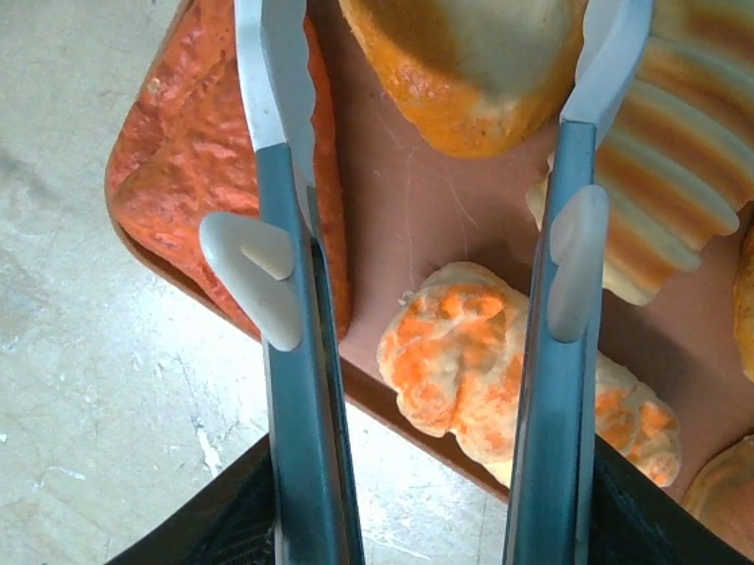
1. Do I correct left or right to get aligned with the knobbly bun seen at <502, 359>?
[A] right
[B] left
A
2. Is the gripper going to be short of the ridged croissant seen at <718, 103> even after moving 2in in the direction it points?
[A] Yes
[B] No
A
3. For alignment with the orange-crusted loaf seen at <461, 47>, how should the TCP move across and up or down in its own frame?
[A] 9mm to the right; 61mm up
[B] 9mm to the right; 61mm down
A
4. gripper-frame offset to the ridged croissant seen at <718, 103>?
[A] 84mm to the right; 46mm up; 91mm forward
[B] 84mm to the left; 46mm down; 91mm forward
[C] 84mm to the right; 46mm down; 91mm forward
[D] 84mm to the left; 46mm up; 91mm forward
A
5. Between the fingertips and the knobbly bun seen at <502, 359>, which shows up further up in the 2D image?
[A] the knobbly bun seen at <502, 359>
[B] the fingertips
A
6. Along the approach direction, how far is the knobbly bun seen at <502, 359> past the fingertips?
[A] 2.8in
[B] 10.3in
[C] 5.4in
A
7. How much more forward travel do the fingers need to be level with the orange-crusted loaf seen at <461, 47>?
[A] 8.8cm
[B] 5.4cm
A
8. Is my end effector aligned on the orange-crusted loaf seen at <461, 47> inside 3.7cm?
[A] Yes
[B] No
B
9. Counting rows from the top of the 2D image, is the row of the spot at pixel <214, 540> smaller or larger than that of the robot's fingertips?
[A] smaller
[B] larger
B
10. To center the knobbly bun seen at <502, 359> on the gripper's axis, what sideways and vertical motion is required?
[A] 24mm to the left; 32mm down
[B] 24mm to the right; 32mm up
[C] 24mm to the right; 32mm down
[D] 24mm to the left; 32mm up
C
